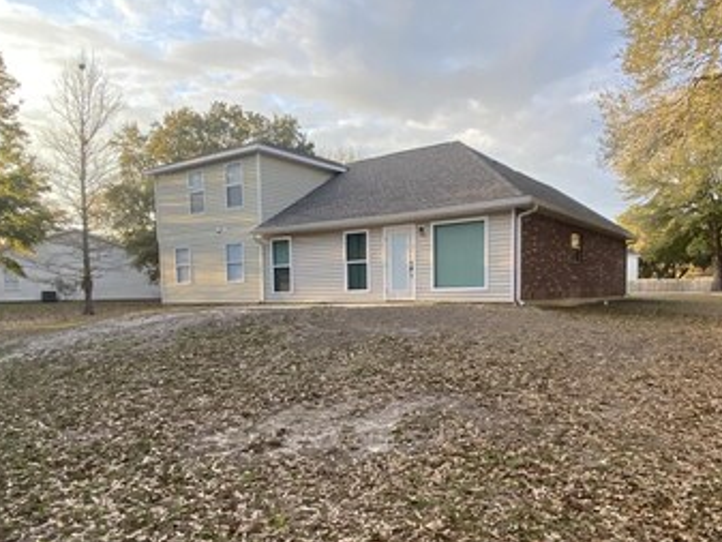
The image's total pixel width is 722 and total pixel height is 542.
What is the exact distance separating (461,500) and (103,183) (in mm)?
20524

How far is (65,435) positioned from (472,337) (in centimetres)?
531

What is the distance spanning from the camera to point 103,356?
8213mm

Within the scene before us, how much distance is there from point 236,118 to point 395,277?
1878cm

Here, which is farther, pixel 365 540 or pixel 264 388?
pixel 264 388

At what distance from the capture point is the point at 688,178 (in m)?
21.1

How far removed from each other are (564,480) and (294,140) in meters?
29.6

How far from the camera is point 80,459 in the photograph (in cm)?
476

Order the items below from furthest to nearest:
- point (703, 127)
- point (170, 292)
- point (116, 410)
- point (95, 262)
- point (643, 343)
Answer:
point (95, 262) > point (170, 292) > point (703, 127) > point (643, 343) > point (116, 410)

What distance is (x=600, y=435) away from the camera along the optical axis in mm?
4603

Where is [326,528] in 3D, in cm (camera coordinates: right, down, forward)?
(-21, 161, 343)

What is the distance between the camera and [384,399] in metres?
5.70

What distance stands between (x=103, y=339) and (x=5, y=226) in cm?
1020

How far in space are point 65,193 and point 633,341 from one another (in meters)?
18.9

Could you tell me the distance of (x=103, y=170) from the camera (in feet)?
68.6

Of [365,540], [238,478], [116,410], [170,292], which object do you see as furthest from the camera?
[170,292]

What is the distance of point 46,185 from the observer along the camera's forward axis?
1961cm

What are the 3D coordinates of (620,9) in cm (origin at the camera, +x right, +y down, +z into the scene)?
(537, -527, 1238)

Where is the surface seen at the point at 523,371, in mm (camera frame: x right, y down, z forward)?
(1886, 1194, 6492)

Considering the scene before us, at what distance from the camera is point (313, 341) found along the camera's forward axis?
8158 millimetres

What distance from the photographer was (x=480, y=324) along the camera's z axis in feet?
30.8

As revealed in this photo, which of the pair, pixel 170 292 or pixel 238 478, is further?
pixel 170 292

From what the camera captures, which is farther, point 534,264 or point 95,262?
point 95,262
